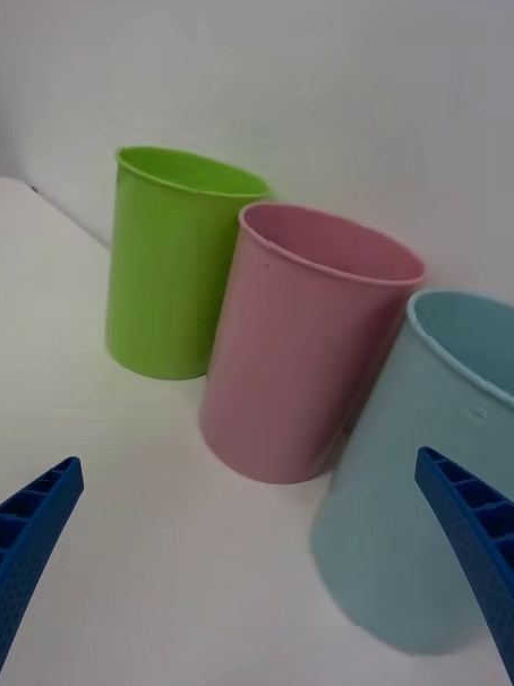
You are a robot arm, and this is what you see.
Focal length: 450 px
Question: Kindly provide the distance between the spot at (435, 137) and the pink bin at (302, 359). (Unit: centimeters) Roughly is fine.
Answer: 23

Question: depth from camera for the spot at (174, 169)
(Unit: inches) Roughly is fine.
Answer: 21

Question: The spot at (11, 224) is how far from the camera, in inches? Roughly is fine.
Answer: 30

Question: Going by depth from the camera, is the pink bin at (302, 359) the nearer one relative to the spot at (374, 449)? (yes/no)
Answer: No

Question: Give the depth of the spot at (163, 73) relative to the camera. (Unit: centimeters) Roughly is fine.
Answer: 58

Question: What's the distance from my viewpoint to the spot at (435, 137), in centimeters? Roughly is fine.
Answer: 39

